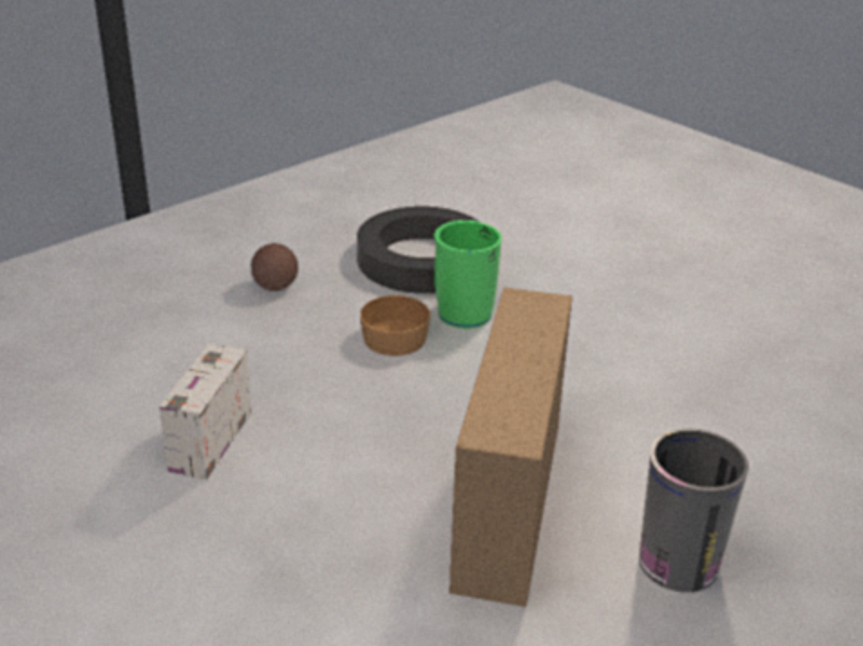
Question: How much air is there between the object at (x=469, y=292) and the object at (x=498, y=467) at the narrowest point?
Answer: 11.2 centimetres

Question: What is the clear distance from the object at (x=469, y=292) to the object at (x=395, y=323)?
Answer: 1.6 centimetres

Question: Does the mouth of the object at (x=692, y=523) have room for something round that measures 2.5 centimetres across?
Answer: yes

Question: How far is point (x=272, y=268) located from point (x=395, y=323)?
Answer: 10.9 centimetres

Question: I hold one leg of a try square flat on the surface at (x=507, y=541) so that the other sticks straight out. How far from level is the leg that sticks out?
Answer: 0°

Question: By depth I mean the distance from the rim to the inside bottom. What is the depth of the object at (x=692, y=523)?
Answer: 7.7 centimetres

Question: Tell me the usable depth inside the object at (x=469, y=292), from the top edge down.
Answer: 6.6 centimetres

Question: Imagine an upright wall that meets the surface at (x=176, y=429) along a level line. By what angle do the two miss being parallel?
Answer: 0°

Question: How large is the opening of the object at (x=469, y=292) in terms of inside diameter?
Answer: 4.6 centimetres

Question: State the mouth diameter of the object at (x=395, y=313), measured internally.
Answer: 5.2 centimetres

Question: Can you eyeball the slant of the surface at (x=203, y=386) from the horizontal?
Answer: 1°

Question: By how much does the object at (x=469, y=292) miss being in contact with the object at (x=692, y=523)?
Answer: 24.3 centimetres

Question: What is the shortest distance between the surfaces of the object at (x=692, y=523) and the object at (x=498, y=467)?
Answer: 5.6 centimetres

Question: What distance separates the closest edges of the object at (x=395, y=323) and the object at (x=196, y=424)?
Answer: 11.1 centimetres

